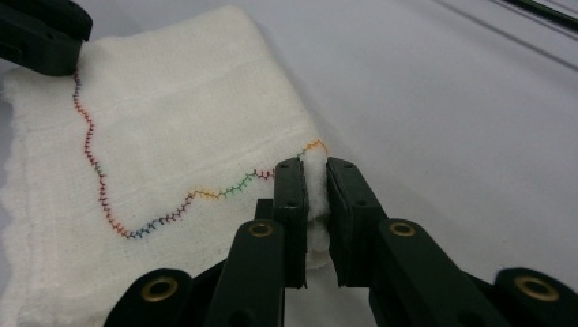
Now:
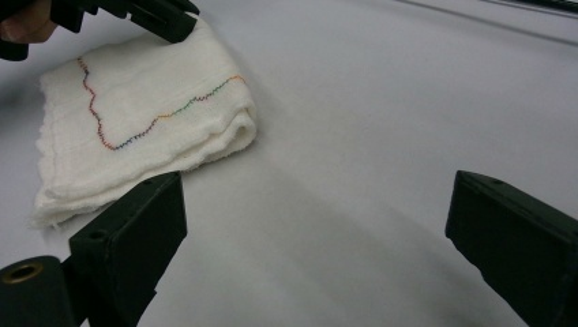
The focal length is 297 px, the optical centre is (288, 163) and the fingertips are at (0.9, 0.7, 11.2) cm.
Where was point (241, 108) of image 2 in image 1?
[327, 211]
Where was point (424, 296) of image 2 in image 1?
out of view
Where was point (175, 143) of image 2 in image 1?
[226, 248]
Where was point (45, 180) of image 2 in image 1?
[16, 271]
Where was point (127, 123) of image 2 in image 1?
[147, 192]
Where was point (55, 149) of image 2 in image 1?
[30, 214]
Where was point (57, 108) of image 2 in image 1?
[33, 135]
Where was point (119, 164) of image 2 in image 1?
[137, 267]
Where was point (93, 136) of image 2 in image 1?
[92, 204]
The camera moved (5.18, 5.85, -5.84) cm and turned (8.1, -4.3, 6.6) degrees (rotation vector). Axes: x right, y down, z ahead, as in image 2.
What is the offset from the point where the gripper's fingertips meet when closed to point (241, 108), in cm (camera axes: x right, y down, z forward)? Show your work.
In image 1: (327, 211)
Lens distortion: small
Without the rotation = (327, 211) rotated by (-8.1, 4.3, -6.6) degrees = (360, 250)
Shift in y = 250 - 108 = 142 px
Pixels from centre = 250 - 163 = 87 px
Depth = (focal length × move down - pixels from centre × move ahead) / shift = (297 × 5.85 - 87 × (-5.84)) / 142 = (1737.45 - (-508.08)) / 142 = 2245.53 / 142 = 15.8 cm
Right of the camera = (x - centre x) × depth / focal length = (241 - 288) × 15.8 / 297 = -2.5 cm
Down from the camera = (y - centre y) × depth / focal length = (108 - 163) × 15.8 / 297 = -2.9 cm
Offset = (right, down, depth) - fingertips = (-2.5, -2.9, 15.8) - (0.9, 0.7, 11.2) = (-3.4, -3.6, 4.6) cm
Between the fingers? no
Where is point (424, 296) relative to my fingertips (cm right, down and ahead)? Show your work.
In image 1: out of view, so can't triangulate
Depth by eye ≈ 10.7 cm
Right of the camera = (x - centre x) × depth / focal length = (424 - 288) × 10.7 / 297 = 4.9 cm
Down from the camera = (y - centre y) × depth / focal length = (296 - 163) × 10.7 / 297 = 4.8 cm
Offset = (right, down, depth) - fingertips = (4.9, 4.8, 10.7) - (0.9, 0.7, 11.2) = (4.0, 4.1, -0.5) cm
Between the fingers? no
